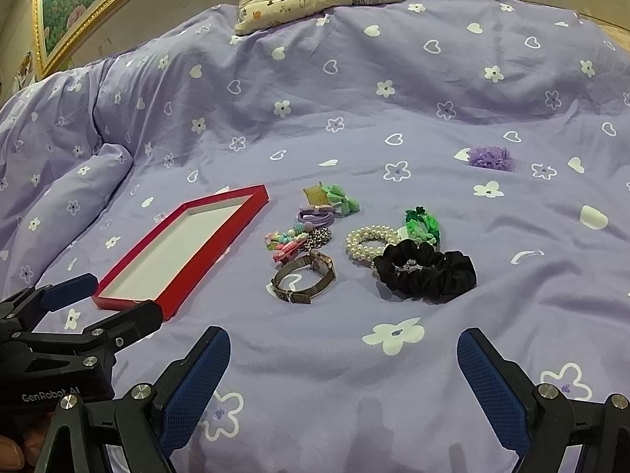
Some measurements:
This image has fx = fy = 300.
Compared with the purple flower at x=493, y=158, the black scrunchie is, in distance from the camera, closer.
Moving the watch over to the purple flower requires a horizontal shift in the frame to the right.
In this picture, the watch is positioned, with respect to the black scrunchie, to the left.
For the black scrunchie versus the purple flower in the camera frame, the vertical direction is down.
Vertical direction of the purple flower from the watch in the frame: up
